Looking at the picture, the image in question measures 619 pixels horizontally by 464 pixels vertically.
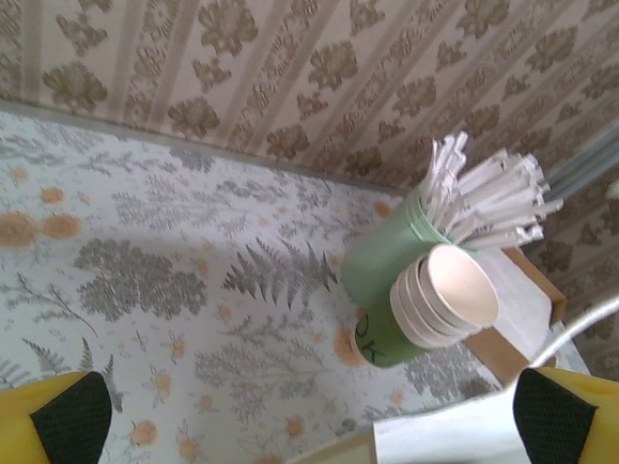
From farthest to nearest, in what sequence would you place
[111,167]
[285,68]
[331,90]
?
[331,90], [285,68], [111,167]

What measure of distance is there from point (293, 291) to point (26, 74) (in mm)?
393

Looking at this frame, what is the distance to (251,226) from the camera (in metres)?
0.525

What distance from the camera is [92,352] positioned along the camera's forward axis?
1.155 feet

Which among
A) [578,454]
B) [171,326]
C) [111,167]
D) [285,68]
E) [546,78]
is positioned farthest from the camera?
[546,78]

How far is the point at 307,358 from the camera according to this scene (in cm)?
45.2

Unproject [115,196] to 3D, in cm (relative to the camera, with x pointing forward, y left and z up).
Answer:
(45.5, 21.3, 3.9)

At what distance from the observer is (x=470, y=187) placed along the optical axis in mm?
462

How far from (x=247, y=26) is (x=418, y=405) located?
0.481m

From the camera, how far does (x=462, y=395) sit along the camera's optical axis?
1.736ft

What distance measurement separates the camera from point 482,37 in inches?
21.46

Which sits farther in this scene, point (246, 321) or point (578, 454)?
point (246, 321)

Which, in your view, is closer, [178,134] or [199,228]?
[199,228]

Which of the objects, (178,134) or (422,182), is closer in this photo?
(422,182)

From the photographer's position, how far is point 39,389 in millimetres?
81

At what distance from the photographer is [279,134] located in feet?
2.002

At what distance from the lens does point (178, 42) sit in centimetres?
46.9

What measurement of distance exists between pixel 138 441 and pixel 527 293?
60.0 cm

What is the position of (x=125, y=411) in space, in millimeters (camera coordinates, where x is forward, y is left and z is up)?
(339, 152, -148)

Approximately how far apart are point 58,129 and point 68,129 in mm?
11

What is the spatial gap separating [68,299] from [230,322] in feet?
0.499

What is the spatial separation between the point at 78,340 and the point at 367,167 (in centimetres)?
50.7

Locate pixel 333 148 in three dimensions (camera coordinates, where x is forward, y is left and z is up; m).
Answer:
(0.655, -0.037, 0.131)
